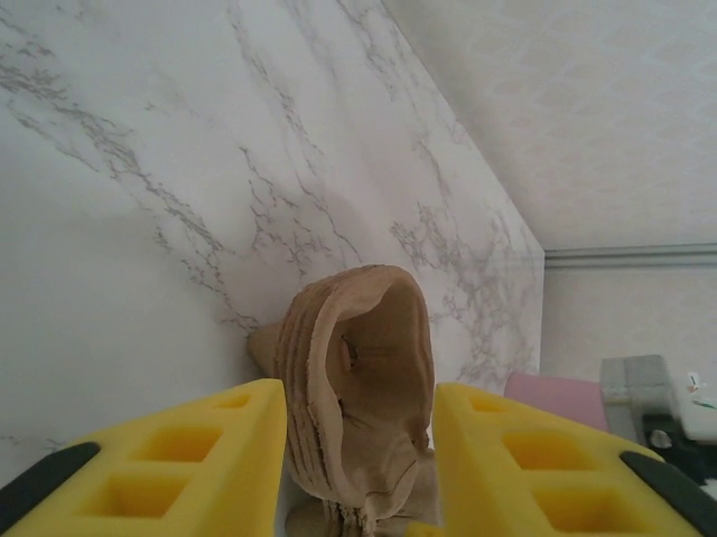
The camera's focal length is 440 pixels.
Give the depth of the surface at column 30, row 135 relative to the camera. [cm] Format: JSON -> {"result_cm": 14.8}
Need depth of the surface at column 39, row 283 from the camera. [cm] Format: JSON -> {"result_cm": 14.9}
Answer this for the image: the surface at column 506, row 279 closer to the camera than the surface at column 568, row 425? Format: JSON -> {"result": false}
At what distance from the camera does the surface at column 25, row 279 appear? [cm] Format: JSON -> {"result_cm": 14.5}
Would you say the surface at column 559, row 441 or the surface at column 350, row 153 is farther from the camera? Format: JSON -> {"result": "surface at column 350, row 153"}
